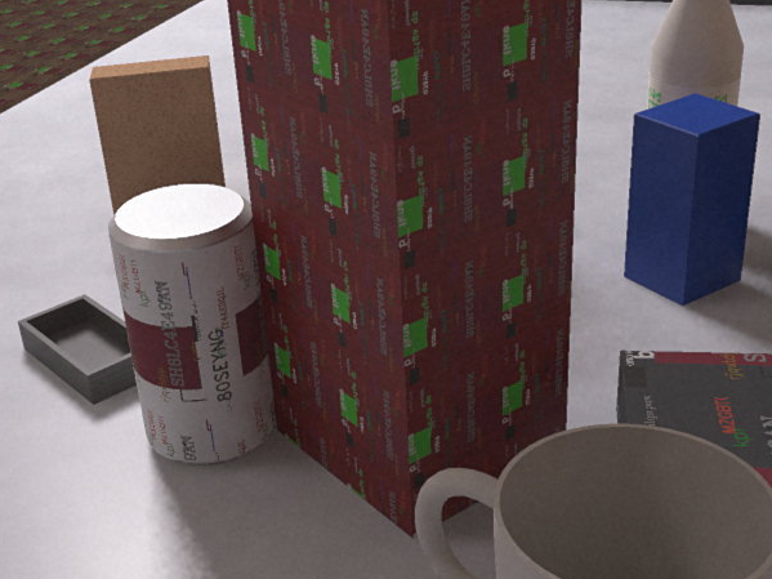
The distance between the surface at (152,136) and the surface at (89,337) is 6.9 inches.
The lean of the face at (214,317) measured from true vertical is 0°.
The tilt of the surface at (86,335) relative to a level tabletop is 0°.
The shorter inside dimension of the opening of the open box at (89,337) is 1.5 inches.
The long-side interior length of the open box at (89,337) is 3.0 inches.
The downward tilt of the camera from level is 29°.
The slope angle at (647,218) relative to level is 90°.
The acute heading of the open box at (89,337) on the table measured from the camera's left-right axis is 48°.
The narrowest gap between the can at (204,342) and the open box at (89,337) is 1.2 inches.
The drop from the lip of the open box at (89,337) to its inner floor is 0.6 inches.
